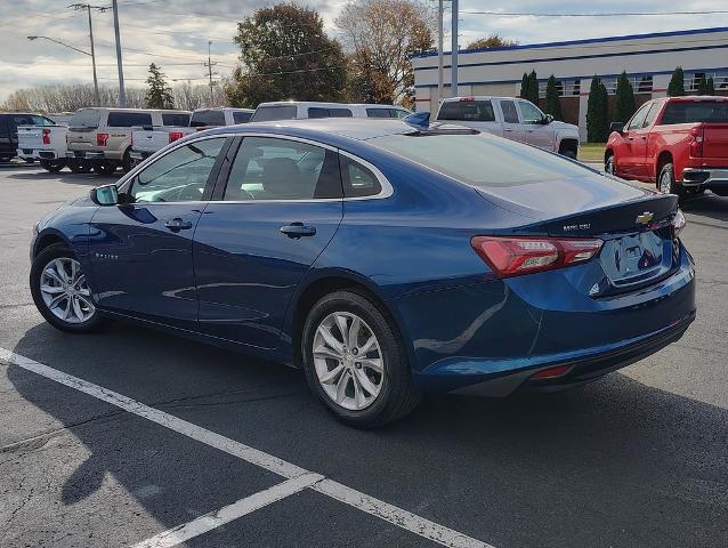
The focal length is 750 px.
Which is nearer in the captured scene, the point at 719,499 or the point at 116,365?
the point at 719,499

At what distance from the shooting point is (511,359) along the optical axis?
11.4 ft

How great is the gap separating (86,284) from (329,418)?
2.60 meters

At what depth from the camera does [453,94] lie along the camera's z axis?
28.4 metres

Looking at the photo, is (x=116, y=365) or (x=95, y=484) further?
(x=116, y=365)

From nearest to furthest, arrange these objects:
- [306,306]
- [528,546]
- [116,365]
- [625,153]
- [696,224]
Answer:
[528,546] → [306,306] → [116,365] → [696,224] → [625,153]

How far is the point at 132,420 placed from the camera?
13.8ft

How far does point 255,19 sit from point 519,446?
6272cm

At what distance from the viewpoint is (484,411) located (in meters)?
4.31

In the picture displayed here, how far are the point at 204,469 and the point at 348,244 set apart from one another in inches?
52.1

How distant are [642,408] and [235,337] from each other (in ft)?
7.99

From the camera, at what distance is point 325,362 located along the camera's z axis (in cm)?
419

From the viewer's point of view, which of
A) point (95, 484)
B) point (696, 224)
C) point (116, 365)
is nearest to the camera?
point (95, 484)

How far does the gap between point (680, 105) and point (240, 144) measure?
11087 millimetres

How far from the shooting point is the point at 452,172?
3979mm

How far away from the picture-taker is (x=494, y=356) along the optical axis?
3.51m

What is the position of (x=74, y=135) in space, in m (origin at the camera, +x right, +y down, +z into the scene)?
(-8.99, -4.31, 23.28)

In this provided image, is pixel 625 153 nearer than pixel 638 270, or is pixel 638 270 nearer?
pixel 638 270

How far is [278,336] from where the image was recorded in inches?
171

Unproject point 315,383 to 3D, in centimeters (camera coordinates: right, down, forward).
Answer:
(-27, 62, 423)

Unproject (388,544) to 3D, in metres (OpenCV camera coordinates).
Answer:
(0.10, 1.06, 2.95)

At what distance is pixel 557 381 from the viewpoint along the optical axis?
11.5ft

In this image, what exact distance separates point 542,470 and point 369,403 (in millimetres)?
952
